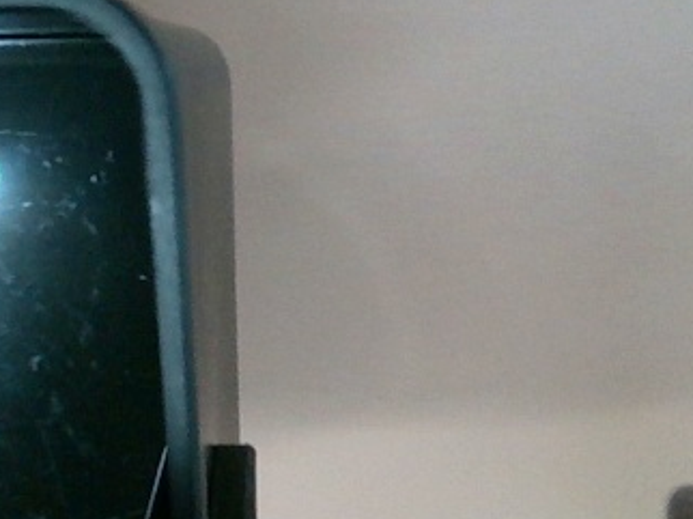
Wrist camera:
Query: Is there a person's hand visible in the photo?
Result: No, there is no hand in view.
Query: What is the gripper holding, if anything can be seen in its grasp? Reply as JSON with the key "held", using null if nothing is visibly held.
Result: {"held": null}
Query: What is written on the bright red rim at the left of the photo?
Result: The rim isn't red; it's dark blue-grey.
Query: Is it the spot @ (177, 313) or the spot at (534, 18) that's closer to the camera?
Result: spot @ (177, 313)
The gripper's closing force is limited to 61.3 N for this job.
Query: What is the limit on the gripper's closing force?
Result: 61.3 N
